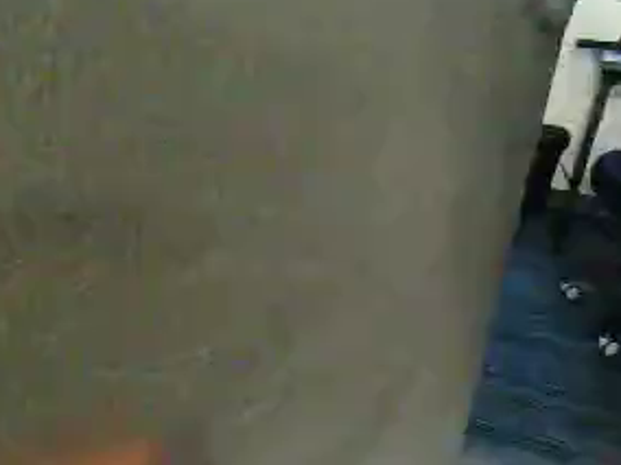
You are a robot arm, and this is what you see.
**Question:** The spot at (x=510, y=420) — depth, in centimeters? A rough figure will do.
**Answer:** 132 cm

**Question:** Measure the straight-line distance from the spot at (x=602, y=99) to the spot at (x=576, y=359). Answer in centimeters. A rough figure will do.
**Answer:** 149 cm

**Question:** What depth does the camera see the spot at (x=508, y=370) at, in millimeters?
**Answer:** 1531 mm

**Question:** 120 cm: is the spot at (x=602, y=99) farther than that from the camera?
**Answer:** yes

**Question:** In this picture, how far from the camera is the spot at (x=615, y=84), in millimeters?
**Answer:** 2501 mm

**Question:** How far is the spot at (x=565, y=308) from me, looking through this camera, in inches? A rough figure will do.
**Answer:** 73 in

